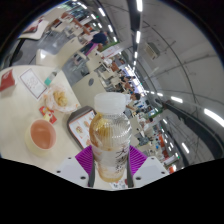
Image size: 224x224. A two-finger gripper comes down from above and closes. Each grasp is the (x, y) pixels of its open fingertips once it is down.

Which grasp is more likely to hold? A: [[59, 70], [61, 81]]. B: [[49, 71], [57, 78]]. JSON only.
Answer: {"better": "B", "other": "slips"}

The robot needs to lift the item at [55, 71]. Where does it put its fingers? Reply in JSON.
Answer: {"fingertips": [[50, 70], [57, 77]]}

